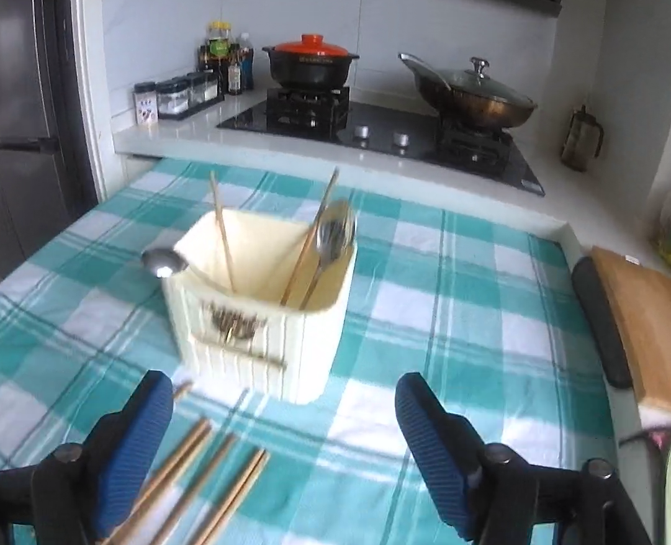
depth of pixel 457,193
A rough figure will do. Answer in a sentence.
Its depth is about 684 mm.
Going by depth from the camera, is pixel 207,458 the nearer one relative to pixel 110,247?
yes
What's the camera's distance to pixel 303,274? A rough figure will do. Tell me briefly.
Approximately 392 mm.
I'd like the distance from the camera to pixel 545,174. A rough figure will do. Tell me briefly.
Looks like 846 mm.
